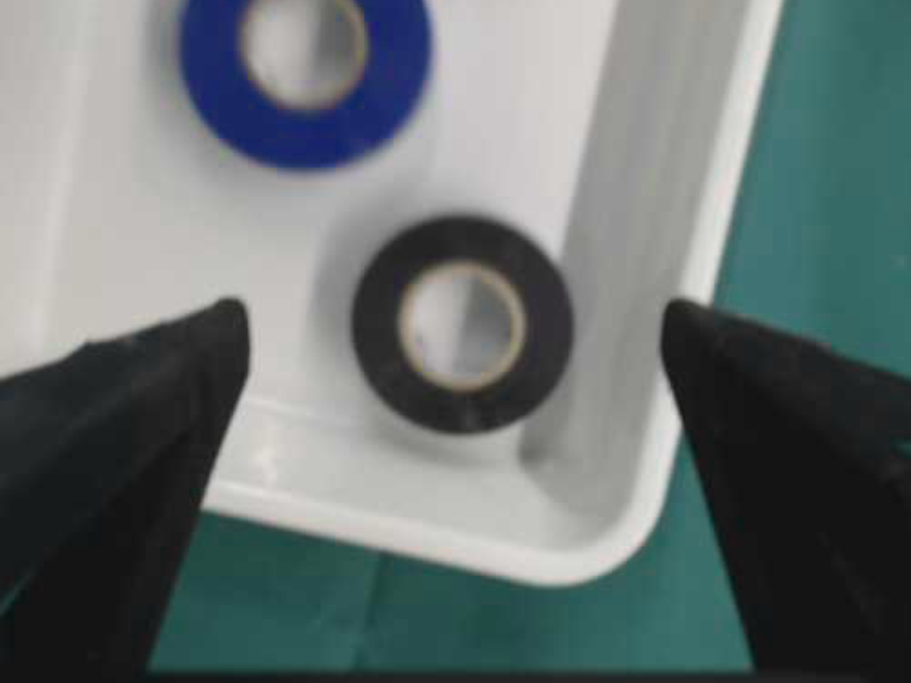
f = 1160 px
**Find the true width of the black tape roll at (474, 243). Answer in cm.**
6.5 cm

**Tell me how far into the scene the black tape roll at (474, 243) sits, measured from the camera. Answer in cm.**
34.0 cm

